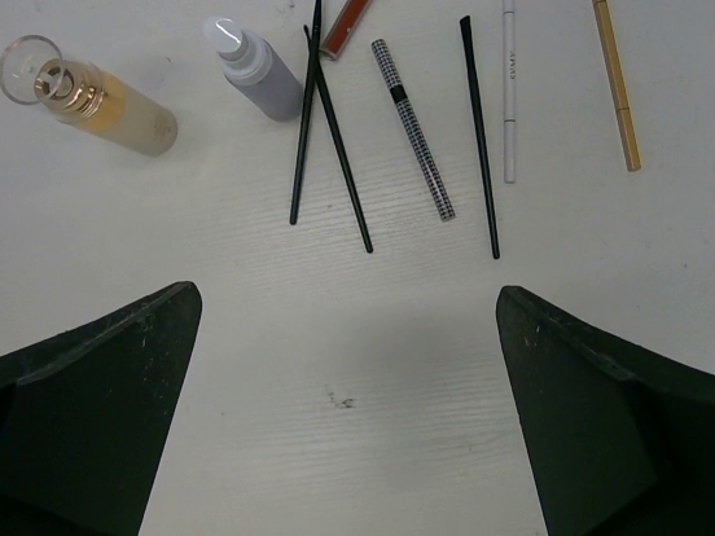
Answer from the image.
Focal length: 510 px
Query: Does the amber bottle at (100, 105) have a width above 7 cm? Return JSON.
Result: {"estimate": false}
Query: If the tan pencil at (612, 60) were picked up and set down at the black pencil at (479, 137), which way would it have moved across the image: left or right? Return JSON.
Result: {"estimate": "left"}
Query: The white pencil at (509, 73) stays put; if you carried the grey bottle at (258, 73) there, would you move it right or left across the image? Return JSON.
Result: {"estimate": "right"}
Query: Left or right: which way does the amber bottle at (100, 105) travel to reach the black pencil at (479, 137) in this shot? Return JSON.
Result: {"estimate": "right"}
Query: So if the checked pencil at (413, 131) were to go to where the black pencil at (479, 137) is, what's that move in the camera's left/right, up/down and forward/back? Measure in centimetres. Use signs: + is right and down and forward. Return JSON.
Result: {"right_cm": 4.3, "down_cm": 0.4, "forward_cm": 0.1}
